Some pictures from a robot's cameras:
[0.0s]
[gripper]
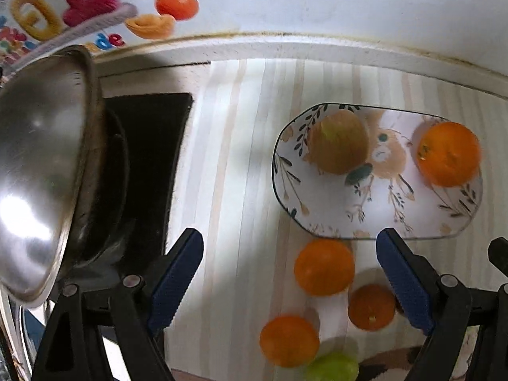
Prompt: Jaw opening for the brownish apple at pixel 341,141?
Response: Approx. 0.065 m

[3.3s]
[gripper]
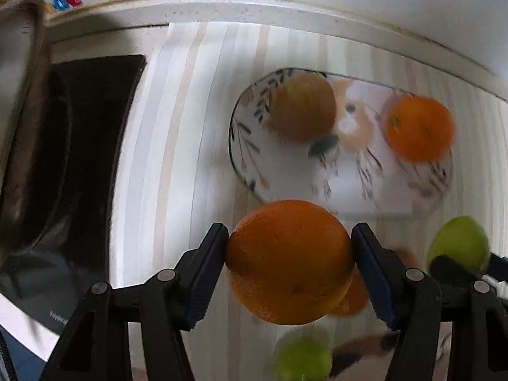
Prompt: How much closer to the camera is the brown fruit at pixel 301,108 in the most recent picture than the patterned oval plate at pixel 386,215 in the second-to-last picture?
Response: 0.053 m

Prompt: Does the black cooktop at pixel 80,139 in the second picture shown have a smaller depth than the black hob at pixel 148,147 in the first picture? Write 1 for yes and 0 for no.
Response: 1

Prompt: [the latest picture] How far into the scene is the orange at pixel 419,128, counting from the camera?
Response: Approx. 0.218 m

